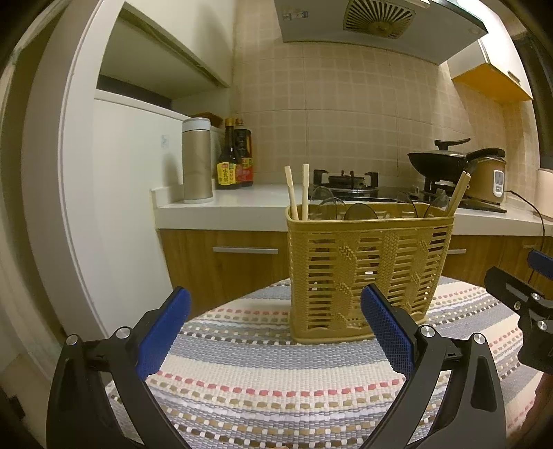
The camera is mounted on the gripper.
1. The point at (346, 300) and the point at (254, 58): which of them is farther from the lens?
The point at (254, 58) is more distant.
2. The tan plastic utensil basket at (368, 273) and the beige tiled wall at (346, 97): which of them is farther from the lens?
The beige tiled wall is more distant.
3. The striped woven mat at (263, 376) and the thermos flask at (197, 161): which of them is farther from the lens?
The thermos flask is more distant.
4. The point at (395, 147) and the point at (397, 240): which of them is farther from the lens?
The point at (395, 147) is more distant.
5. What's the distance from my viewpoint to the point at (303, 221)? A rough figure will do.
That's 17 cm.
